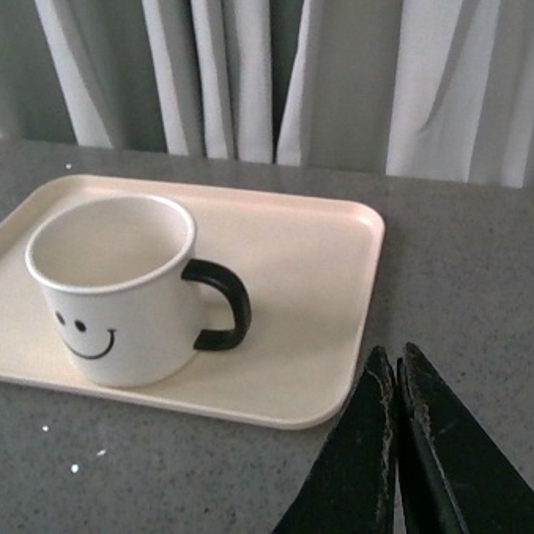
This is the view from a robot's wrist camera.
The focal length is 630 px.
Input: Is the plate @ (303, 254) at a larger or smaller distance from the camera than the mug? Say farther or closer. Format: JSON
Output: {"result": "farther"}
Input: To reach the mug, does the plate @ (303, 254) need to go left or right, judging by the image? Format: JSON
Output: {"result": "left"}
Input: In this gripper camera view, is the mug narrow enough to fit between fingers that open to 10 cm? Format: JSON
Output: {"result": true}
